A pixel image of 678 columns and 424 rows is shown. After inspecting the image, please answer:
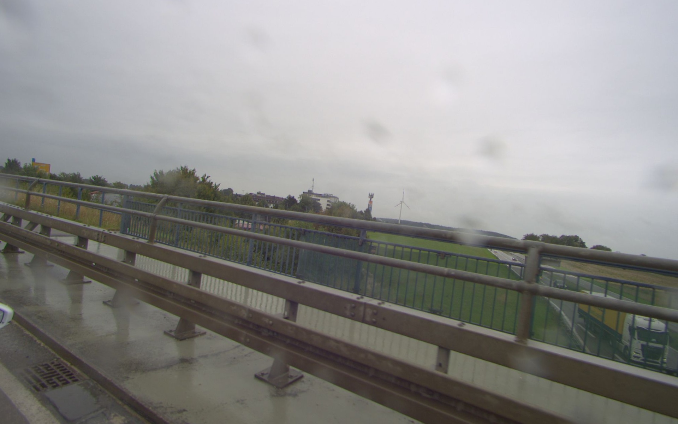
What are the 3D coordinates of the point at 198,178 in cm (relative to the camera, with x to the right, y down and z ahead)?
(-2163, -629, 5303)

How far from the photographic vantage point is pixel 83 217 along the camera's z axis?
41.4ft

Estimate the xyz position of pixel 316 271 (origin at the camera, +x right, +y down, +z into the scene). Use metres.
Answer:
(-0.42, 0.83, 6.04)

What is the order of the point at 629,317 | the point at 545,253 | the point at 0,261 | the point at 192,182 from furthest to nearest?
the point at 545,253, the point at 192,182, the point at 0,261, the point at 629,317

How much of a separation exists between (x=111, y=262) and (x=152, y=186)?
5227cm

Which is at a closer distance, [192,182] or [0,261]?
[0,261]

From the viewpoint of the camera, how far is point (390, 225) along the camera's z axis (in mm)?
2660

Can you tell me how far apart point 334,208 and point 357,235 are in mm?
9605

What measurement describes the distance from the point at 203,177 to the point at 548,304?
182 ft

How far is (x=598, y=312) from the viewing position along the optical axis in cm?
391

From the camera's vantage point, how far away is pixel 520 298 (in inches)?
172

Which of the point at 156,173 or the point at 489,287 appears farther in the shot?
the point at 156,173

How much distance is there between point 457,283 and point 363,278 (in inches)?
57.6

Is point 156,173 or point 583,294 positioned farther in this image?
point 156,173

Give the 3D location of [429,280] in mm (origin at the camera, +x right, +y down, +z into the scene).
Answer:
(1270, 802, 4954)

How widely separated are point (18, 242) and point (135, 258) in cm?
275

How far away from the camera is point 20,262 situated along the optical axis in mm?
5969

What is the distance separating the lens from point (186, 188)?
1662 inches

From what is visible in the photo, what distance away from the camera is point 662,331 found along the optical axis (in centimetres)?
360

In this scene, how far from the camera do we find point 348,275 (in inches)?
223

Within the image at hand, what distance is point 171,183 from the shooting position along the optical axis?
149ft

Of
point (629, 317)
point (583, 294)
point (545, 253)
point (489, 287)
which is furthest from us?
point (545, 253)

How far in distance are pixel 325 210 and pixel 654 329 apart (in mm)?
47424
